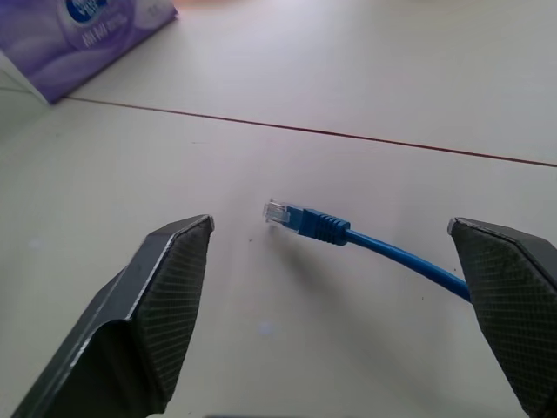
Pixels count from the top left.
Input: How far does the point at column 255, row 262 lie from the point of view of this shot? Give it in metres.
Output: ~0.144 m
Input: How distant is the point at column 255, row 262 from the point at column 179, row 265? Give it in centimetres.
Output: ~7.2 cm
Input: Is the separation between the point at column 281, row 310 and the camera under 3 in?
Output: No
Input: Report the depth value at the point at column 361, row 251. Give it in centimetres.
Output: ~14.0 cm
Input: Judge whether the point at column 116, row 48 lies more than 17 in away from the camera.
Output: No
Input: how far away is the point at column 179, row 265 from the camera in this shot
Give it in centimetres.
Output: ~7.4 cm
